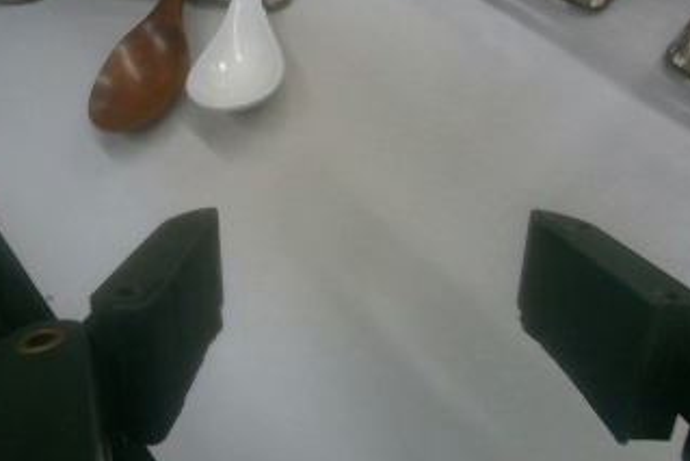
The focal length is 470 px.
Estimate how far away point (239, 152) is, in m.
0.210
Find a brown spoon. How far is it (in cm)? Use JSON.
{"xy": [141, 74], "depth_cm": 20.9}
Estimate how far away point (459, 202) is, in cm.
19.2
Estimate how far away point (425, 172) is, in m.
0.198
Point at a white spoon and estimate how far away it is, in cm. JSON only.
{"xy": [239, 70], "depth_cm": 21.2}
